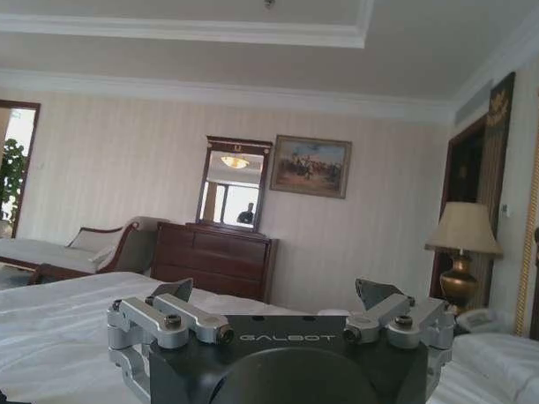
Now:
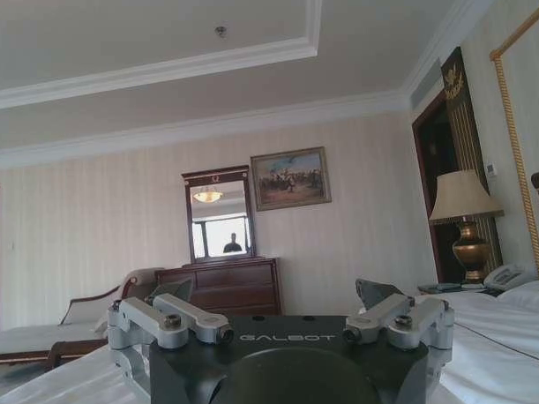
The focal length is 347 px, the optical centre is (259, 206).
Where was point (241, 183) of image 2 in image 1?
[261, 158]
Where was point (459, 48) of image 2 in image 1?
[513, 74]
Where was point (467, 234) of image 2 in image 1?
[459, 268]
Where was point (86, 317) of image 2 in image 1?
[90, 246]
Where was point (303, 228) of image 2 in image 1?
[310, 218]
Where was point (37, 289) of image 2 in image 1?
[54, 210]
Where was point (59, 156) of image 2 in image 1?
[99, 91]
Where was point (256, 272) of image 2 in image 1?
[252, 247]
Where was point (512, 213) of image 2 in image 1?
[511, 260]
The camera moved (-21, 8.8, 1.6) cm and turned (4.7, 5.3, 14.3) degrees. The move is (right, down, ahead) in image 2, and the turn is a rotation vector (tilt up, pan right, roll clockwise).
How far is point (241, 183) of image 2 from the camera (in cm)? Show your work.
Match in image 1: (261, 158)
Lens distortion: small
Without the rotation = (261, 158) rotated by (-4.7, -5.3, -14.3) degrees = (221, 191)
Shift in x = 221 - 241 = -20 px
Pixels from centre = 221 - 259 = -38 px
Depth = (focal length * move right - pixels from centre * move ahead) / shift = (347 * (-21) - (-38) * 1.6) / (-20) = (-7287 - (-60.8)) / (-20) = -7226.2 / (-20) = 361.3 cm
